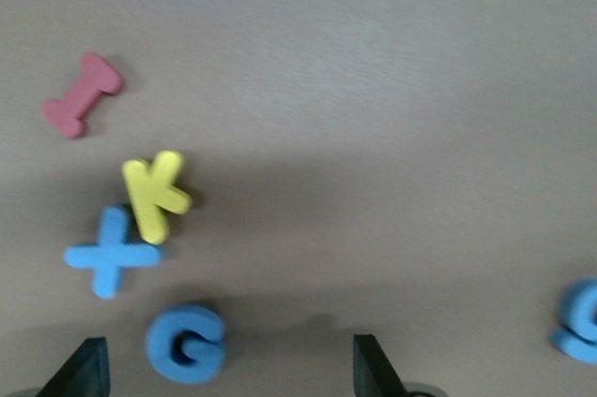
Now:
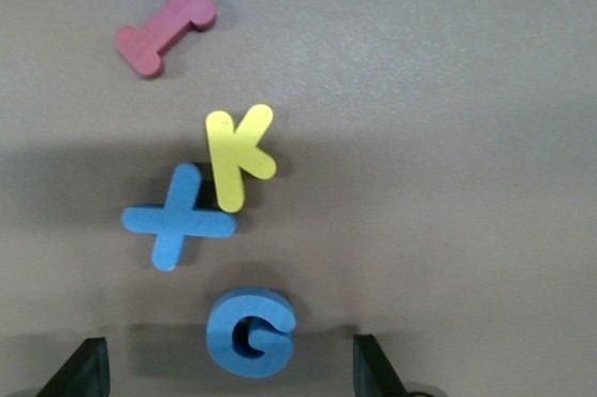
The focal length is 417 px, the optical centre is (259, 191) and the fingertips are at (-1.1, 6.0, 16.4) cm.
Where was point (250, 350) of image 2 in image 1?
[187, 359]
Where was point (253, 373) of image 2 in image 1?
[193, 379]
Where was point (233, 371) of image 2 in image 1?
[173, 378]
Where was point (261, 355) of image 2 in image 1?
[196, 363]
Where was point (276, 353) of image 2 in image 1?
[210, 361]
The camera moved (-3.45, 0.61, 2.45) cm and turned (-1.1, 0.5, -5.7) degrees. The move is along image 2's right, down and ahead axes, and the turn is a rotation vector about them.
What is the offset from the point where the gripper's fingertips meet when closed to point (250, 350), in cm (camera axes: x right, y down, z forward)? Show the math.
In image 1: (187, 359)
Lens distortion: small
Without the rotation = (187, 359) rotated by (1.1, -0.5, 5.7) degrees = (168, 342)
Shift in x = 168 − 250 = -82 px
Pixels from centre = 168 − 259 = -91 px
Depth = (focal length × move right − pixels from centre × move ahead) ÷ shift = (417 × (-3.45) − (-91) × 2.45) ÷ (-82) = (-1438.65 − (-222.95)) ÷ (-82) = -1215.7 ÷ (-82) = 14.8 cm
Right of the camera = (x − centre x) × depth ÷ focal length = (250 − 259) × 14.8 ÷ 417 = -0.3 cm
Down from the camera = (y − centre y) × depth ÷ focal length = (350 − 191) × 14.8 ÷ 417 = 5.6 cm
From the fingertips = (right, down, depth) − fingertips = (-0.3, 5.6, 14.8) − (-1.1, 6.0, 16.4) = (0.8, -0.4, -1.6) cm
If I closed now, would that point be between the fingertips? yes
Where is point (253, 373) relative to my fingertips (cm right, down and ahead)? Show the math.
In image 1: (193, 379)
Lens distortion: small
Without the rotation = (193, 379) rotated by (1.1, -0.5, 5.7) degrees = (172, 362)
Shift in x = 172 − 253 = -81 px
Pixels from centre = 172 − 259 = -87 px
Depth = (focal length × move right − pixels from centre × move ahead) ÷ shift = (417 × (-3.45) − (-87) × 2.45) ÷ (-81) = (-1438.65 − (-213.15)) ÷ (-81) = -1225.5 ÷ (-81) = 15.1 cm
Right of the camera = (x − centre x) × depth ÷ focal length = (253 − 259) × 15.1 ÷ 417 = -0.2 cm
Down from the camera = (y − centre y) × depth ÷ focal length = (373 − 191) × 15.1 ÷ 417 = 6.6 cm
From the fingertips = (right, down, depth) − fingertips = (-0.2, 6.6, 15.1) − (-1.1, 6.0, 16.4) = (0.9, 0.6, -1.3) cm
If I closed now, would that point be between the fingertips? yes
